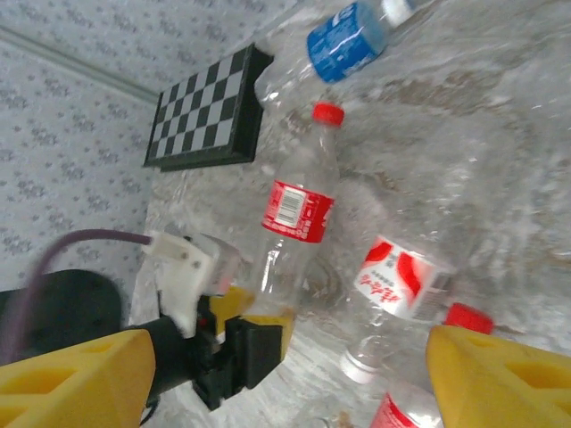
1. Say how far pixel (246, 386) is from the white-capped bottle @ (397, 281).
about 0.150 m
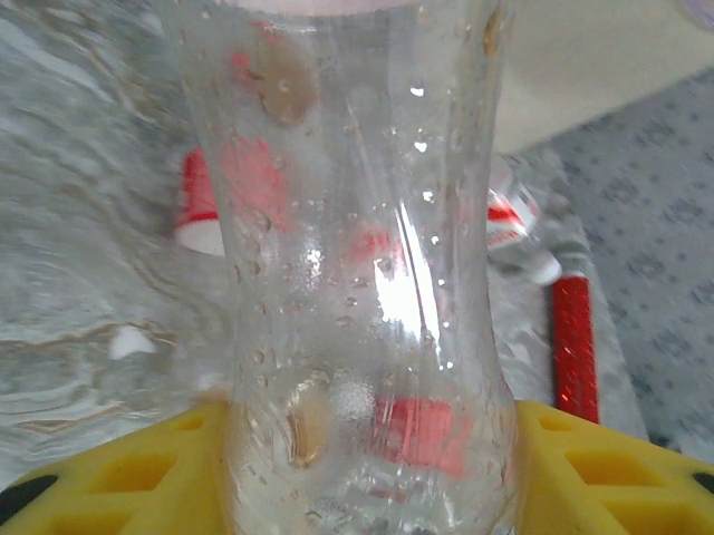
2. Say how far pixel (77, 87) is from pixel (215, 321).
about 0.162 m
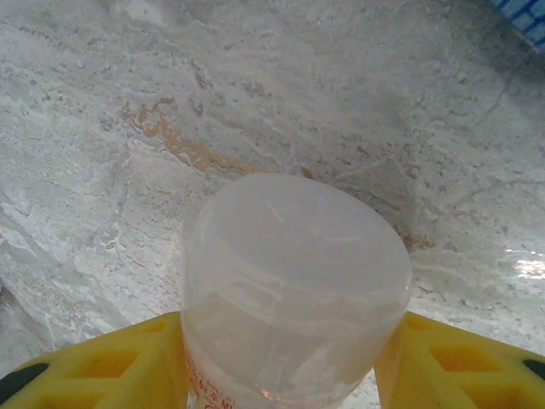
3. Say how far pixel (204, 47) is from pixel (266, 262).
about 0.077 m
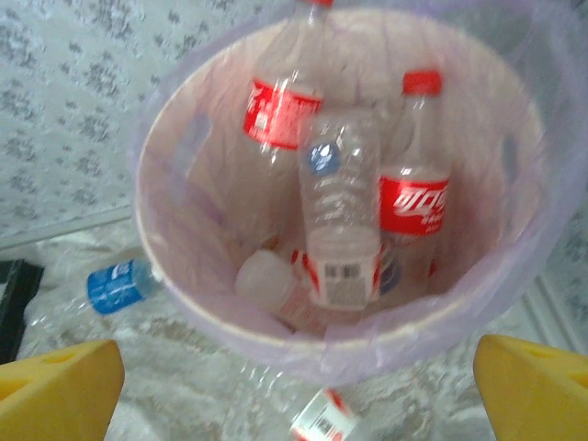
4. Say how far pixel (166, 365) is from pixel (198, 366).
about 0.048 m
